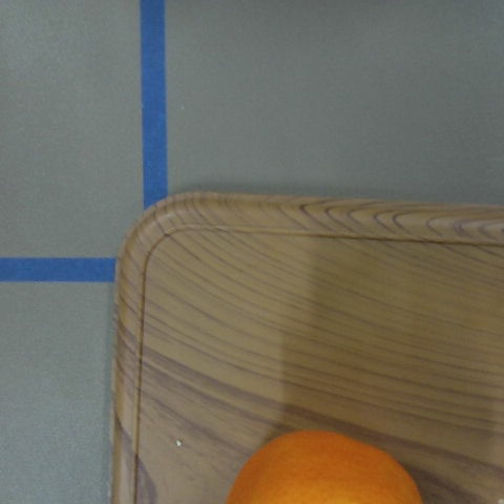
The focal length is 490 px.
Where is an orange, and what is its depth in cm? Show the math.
Pixel: (305, 466)
Edges: (244, 467), (402, 467)
Size in the image = 402 - 244 = 158 px
Actual size ≈ 5.3 cm
Distance from the camera = focal length * actual size / size in the image = 490 * 5.3 / 158 = 16.4 cm
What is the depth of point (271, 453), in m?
0.166
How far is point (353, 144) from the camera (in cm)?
19.1
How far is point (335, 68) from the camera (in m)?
0.191
